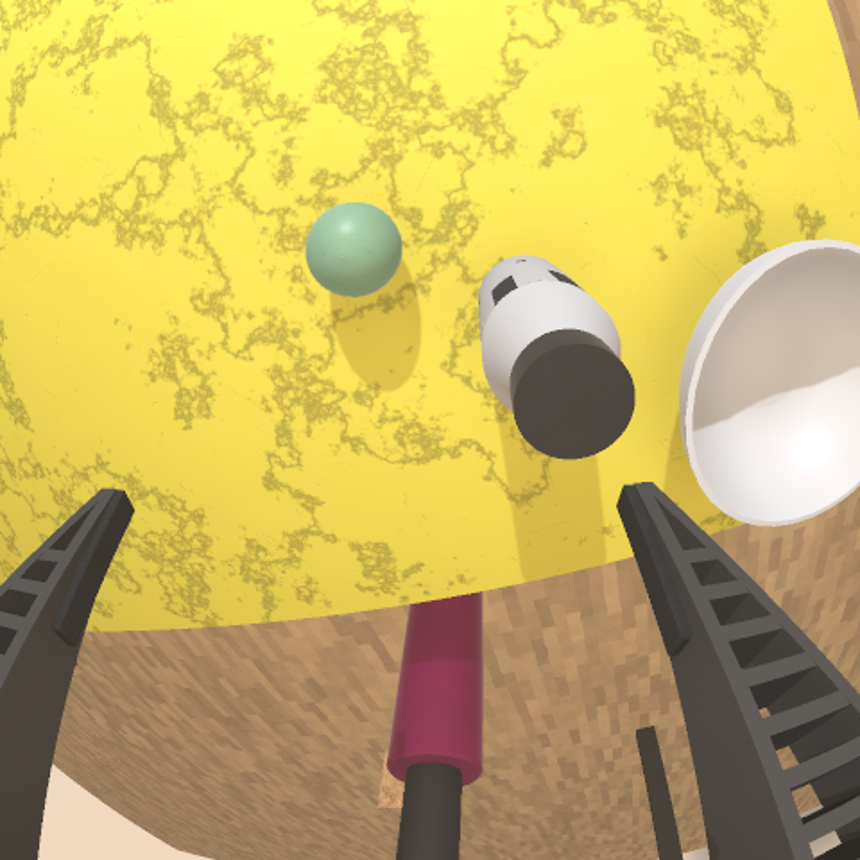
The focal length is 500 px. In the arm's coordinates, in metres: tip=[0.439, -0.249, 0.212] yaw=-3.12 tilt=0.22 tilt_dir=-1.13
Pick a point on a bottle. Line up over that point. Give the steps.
Bottle: at (559, 366)
Going straight down, the gripper lands at: (422, 323)
Offset right in the image ≈ 0.042 m
Offset up in the image ≈ 0.021 m (measured in the arm's xy plane; from this camera angle, the point appears below the landing spot)
Image right, in the arm's axes = (cos(yaw), sin(yaw)) = (cos(-3.12), sin(-3.12)) = (-1.000, -0.022)
Image up, in the arm's axes = (-sin(yaw), cos(yaw)) = (0.022, -1.000)
Move = offset right × image right + offset up × image up = 0.042 × (-1.000, -0.022) + 0.021 × (0.022, -1.000) = (-0.042, -0.022) m
New position = tip + move = (0.439, -0.249) + (-0.042, -0.022) = (0.397, -0.271) m
Length of the move = √((-0.042)² + (-0.022)²) = 0.047 m
Lined up to begin with (within 0.02 m)? 0.047 ≥ 0.02, so no
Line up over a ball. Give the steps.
Ball: at (353, 249)
Going straight down, the gripper lands at: (422, 323)
Offset right in the image ≈ -0.021 m
Offset up in the image ≈ 0.039 m
Image right, in the arm's axes = (cos(yaw), sin(yaw)) = (cos(-3.12), sin(-3.12)) = (-1.000, -0.022)
Image up, in the arm's axes = (-sin(yaw), cos(yaw)) = (0.022, -1.000)
Move = offset right × image right + offset up × image up = -0.021 × (-1.000, -0.022) + 0.039 × (0.022, -1.000) = (0.022, -0.039) m
New position = tip + move = (0.439, -0.249) + (0.022, -0.039) = (0.461, -0.288) m
Length of the move = √(0.022² + (-0.039)²) = 0.045 m
Lined up to begin with (within 0.02 m)? 0.045 ≥ 0.02, so no
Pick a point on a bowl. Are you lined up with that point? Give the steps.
Bowl: at (796, 380)
Going straight down, the gripper lands at: (422, 323)
Offset right in the image ≈ 0.201 m
Offset up in the image ≈ -0.018 m
Image right, in the arm's axes = (cos(yaw), sin(yaw)) = (cos(-3.12), sin(-3.12)) = (-1.000, -0.022)
Image up, in the arm's axes = (-sin(yaw), cos(yaw)) = (0.022, -1.000)
Move = offset right × image right + offset up × image up = 0.201 × (-1.000, -0.022) + (-0.018) × (0.022, -1.000) = (-0.201, 0.014) m
New position = tip + move = (0.439, -0.249) + (-0.201, 0.014) = (0.238, -0.235) m
Length of the move = √((-0.201)² + 0.014²) = 0.201 m
Lined up (within 0.02 m)? 0.201 ≥ 0.02, so no
